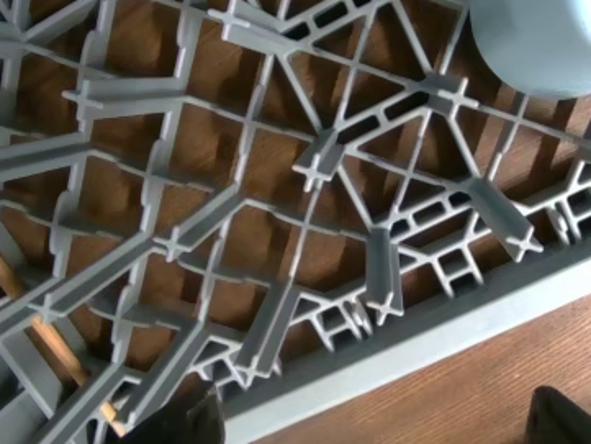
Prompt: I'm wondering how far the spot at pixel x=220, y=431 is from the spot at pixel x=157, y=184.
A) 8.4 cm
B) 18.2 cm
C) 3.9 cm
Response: B

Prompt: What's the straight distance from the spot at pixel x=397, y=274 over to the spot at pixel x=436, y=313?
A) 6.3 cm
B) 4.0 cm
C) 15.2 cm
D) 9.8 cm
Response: A

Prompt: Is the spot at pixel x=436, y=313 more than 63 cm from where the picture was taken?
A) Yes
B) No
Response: B

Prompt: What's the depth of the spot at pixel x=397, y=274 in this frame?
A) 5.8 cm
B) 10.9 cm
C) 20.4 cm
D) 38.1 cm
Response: C

